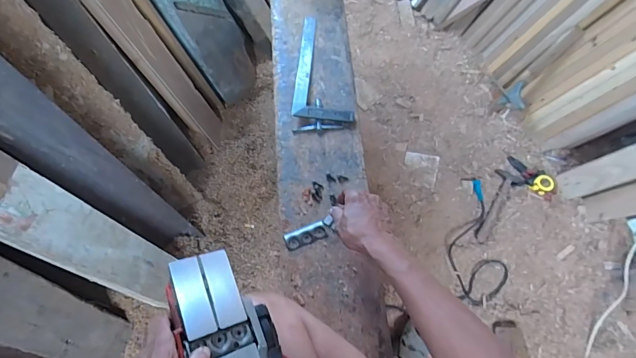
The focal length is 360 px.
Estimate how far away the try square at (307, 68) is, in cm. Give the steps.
Endpoints: (306, 17), (350, 124)
True size ≈ 26.3 cm
Size in pixels = √((350 − 306)² + (124 − 17)²) = 116 px
Distance = focal length × true size ÷ size in pixels = 360 × 26.3 ÷ 116 = 81.6 cm
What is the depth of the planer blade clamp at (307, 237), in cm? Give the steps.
Endpoints: (284, 243), (331, 226)
True size ≈ 9.3 cm
Size in pixels = √((331 − 284)² + (243 − 226)²) = 50 px
Distance = focal length × true size ÷ size in pixels = 360 × 9.3 ÷ 50 = 67.0 cm
